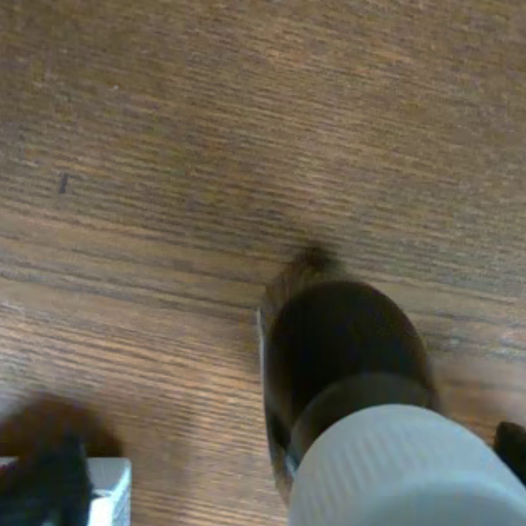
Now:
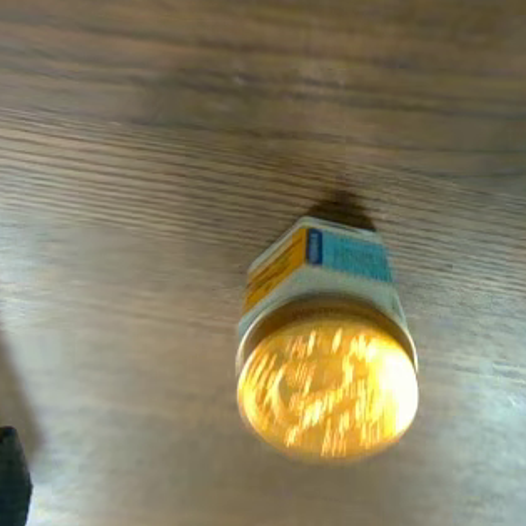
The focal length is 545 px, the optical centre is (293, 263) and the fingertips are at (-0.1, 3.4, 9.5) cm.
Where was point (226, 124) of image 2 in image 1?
[441, 376]
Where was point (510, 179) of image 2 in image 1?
out of view
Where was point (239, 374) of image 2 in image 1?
out of view
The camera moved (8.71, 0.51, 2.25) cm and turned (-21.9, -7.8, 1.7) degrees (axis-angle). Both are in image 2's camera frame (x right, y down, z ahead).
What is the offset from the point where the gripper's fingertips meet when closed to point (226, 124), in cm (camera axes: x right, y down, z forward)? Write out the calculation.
Match in image 1: (441, 376)
Lens distortion: small
Corrected for the turn = (441, 376) rotated by (21.9, 7.8, -1.7) degrees = (525, 159)
Parallax in x = 525 − 226 = 299 px
Pixels from centre = 525 − 293 = 232 px
Depth = (focal length × move right − pixels from centre × move ahead) ÷ parallax = (545 × 8.71 − 232 × 2.25) ÷ 299 = (4746.95 − 522) ÷ 299 = 4224.95 ÷ 299 = 14.1 cm
Right of the camera = (x − centre x) × depth ÷ focal length = (226 − 293) × 14.1 ÷ 545 = -1.7 cm
Down from the camera = (y − centre y) × depth ÷ focal length = (124 − 263) × 14.1 ÷ 545 = -3.6 cm
Offset = (right, down, depth) − fingertips = (-1.7, -3.6, 14.1) − (-0.1, 3.4, 9.5) = (-1.6, -7.0, 4.6) cm
If I closed now, would that point be between the fingertips? no
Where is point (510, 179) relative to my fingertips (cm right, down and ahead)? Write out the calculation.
Match in image 1: out of view, so can't triangulate
Depth ≈ 14.6 cm
Right of the camera = (x − centre x) × depth ÷ focal length = (510 − 293) × 14.6 ÷ 545 = 5.8 cm
Down from the camera = (y − centre y) × depth ÷ focal length = (179 − 263) × 14.6 ÷ 545 = -2.3 cm
Offset = (right, down, depth) − fingertips = (5.8, -2.3, 14.6) − (-0.1, 3.4, 9.5) = (5.9, -5.7, 5.1) cm
If I closed now, would that point be between the fingertips? no
